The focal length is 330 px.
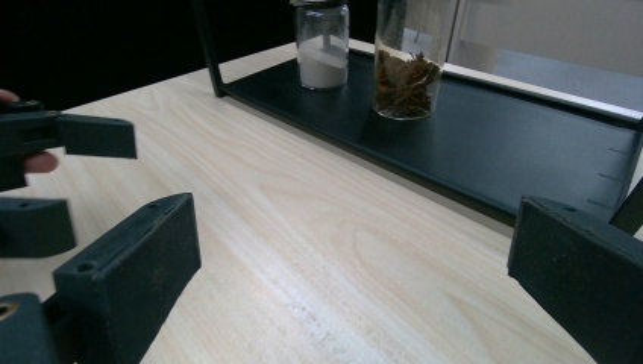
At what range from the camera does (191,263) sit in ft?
0.287

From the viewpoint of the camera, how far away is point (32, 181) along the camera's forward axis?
11.01 inches

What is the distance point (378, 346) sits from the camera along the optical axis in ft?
0.538

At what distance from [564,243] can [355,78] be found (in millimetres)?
367

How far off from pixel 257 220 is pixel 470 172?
168 millimetres

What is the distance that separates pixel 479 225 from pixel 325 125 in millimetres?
167

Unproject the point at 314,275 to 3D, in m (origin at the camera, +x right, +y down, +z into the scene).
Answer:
(-0.004, 0.056, 0.198)

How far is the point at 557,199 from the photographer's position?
229mm

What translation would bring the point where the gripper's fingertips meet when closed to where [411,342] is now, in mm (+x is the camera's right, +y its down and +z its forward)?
(37, 74, 53)

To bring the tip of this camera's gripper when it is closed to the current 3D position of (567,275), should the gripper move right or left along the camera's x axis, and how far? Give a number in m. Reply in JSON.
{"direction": "right", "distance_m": 0.047}

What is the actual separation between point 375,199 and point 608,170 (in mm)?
183

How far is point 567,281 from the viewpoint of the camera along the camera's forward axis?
0.074 m

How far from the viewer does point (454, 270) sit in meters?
0.197

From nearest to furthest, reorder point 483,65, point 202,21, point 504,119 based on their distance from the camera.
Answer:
point 504,119
point 202,21
point 483,65

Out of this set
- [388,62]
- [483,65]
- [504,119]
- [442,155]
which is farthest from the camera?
[483,65]

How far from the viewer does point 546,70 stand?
190.9 centimetres

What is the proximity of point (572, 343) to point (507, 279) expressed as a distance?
0.040 m

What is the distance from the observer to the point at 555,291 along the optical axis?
0.078 m

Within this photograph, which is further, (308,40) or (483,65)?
(483,65)

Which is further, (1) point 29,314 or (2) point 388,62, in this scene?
(2) point 388,62

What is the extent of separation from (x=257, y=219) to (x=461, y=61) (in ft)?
5.765

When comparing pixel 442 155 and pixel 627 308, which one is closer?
pixel 627 308

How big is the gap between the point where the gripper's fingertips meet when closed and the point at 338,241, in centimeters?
11.1

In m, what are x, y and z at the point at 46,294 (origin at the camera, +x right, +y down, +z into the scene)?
(-0.162, 0.066, 0.193)

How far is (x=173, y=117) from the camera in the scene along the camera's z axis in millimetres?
364

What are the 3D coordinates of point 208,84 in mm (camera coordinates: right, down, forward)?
(-149, -129, 434)

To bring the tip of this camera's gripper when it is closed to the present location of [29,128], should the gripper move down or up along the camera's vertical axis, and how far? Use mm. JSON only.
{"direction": "up", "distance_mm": 36}
